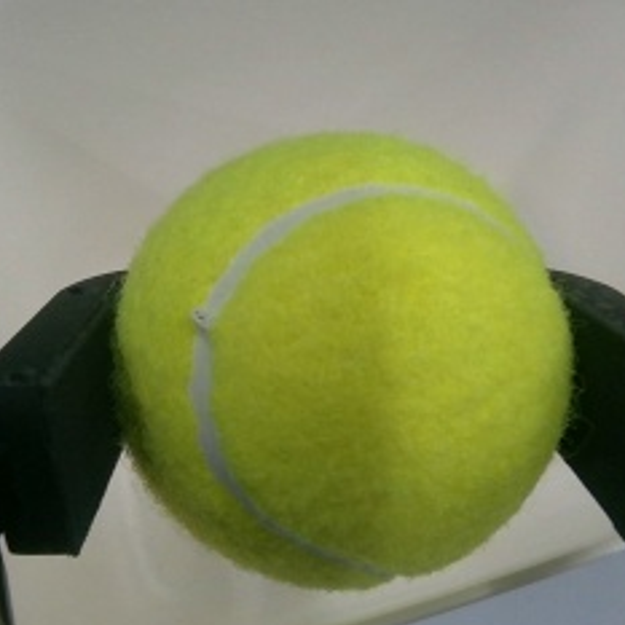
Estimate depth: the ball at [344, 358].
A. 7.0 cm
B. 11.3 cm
A
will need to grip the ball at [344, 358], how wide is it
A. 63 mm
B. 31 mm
A
